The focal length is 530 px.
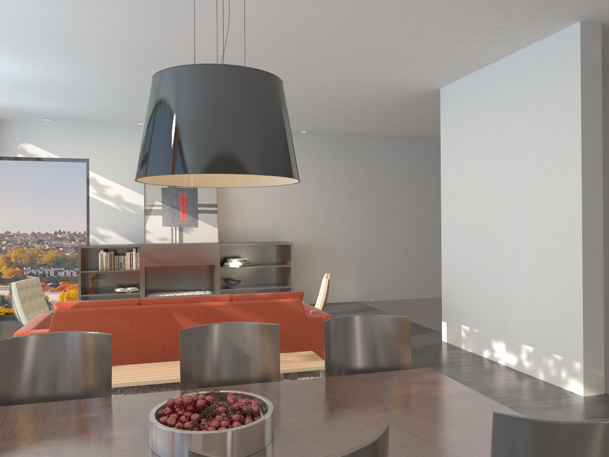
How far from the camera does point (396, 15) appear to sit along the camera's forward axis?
4277 mm

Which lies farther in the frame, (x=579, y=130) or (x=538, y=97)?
(x=538, y=97)

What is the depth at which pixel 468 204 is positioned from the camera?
600 centimetres

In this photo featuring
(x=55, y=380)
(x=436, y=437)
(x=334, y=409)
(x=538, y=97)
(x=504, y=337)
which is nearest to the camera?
(x=436, y=437)

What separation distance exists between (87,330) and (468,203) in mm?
4169

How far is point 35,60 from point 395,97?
14.1ft

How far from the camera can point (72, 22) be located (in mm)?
4392

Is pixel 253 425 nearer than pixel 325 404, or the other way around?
pixel 253 425

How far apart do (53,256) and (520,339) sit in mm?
7132

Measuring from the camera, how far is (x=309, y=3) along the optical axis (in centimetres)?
404

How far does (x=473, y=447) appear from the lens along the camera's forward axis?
174 centimetres

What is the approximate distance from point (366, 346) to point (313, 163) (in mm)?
7200

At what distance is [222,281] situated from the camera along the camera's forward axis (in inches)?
360

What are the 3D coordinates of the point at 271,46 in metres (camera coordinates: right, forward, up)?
(-0.31, 4.99, 1.68)

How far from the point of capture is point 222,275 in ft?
30.0

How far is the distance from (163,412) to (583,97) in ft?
13.8

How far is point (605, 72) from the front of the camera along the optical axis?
228 inches

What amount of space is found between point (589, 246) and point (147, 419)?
3.91 meters

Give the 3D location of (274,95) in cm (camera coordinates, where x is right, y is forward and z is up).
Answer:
(-10, 173, 42)

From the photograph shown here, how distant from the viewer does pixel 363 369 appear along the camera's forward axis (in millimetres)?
2769

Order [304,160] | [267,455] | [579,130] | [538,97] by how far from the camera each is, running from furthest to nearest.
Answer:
[304,160] > [538,97] > [579,130] > [267,455]

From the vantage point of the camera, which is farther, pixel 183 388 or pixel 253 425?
pixel 183 388

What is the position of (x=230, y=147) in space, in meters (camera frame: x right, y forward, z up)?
(-0.22, 1.59, 0.23)
